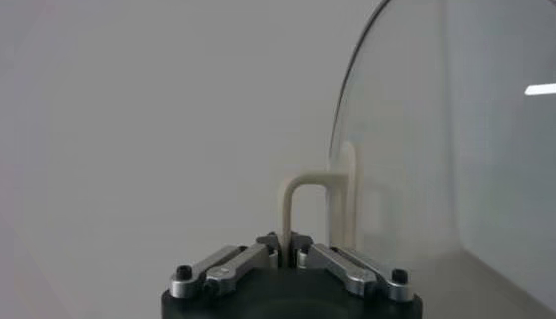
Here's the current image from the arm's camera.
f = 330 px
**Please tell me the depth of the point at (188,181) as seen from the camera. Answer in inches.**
23.3 in

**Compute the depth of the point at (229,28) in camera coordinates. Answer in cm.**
55.2 cm

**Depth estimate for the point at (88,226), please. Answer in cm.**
62.2 cm

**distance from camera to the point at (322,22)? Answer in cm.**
53.7 cm

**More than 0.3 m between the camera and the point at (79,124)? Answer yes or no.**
yes

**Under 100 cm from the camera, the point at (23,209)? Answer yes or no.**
yes

